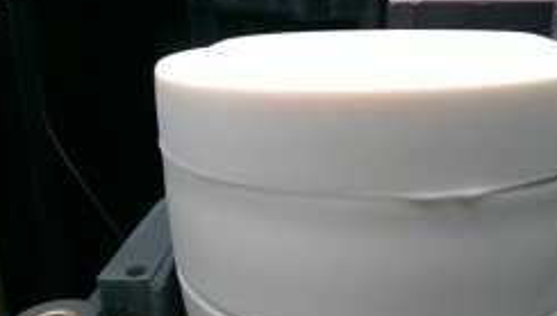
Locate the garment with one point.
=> I don't see any garment in this image.
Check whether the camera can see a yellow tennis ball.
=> No
